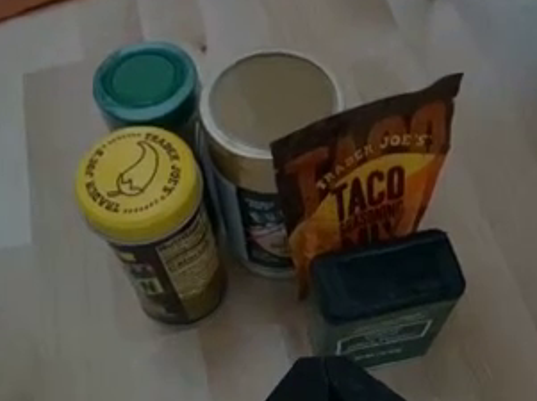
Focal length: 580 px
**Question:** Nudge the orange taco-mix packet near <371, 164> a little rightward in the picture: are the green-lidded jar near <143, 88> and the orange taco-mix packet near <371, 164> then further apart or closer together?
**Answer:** Further apart.

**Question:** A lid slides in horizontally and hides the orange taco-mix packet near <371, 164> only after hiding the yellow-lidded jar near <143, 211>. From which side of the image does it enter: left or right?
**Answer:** Left.

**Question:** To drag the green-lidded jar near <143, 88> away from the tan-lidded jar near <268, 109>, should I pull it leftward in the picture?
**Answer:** Yes.

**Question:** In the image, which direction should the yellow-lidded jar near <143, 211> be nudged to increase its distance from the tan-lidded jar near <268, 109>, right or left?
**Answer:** Left.

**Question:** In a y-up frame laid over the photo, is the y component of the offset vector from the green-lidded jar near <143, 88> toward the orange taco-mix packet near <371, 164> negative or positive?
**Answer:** Negative.

